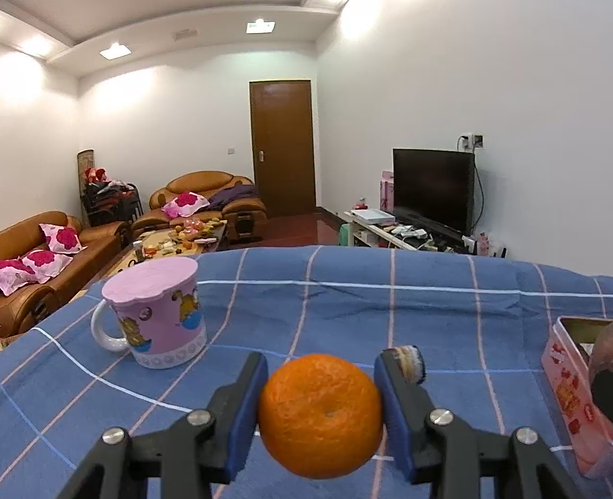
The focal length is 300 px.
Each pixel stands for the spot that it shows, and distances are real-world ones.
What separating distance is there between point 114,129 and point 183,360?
15.070 feet

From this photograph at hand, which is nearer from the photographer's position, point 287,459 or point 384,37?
point 287,459

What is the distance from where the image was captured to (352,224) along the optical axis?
241.9cm

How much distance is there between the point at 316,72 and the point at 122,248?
11.804ft

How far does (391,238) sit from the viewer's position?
69.30 inches

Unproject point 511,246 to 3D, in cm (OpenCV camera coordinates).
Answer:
(103.3, -4.8, 125.1)

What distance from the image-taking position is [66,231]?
2.293 metres

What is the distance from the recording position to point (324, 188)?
14.296ft

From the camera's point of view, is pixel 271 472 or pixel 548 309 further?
pixel 548 309

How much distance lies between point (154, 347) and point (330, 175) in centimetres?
397.1

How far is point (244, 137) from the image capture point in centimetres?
401.8

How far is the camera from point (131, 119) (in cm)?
349.1

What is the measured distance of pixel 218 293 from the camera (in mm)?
350

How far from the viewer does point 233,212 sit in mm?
3181

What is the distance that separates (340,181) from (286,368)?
3680 mm

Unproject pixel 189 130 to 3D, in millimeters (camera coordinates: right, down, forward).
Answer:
(-1658, -1727, 3777)

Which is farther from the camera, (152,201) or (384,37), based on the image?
(152,201)
